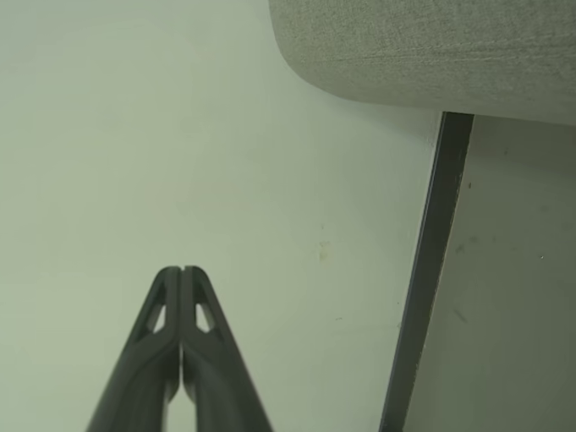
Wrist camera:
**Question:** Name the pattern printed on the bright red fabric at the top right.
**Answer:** The fabric is plain grey, not red.

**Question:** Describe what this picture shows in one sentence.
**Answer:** A dark two-fingered gripper hovers over a plain pale surface, with a dark strip along its right side and a rounded grey fabric-covered object at the top right.

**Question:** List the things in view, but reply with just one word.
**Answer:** Gripper

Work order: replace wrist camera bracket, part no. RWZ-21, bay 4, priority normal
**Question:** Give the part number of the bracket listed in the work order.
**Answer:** RWZ-21

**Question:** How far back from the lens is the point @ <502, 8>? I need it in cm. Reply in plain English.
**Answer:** Looks like 19.3 cm.

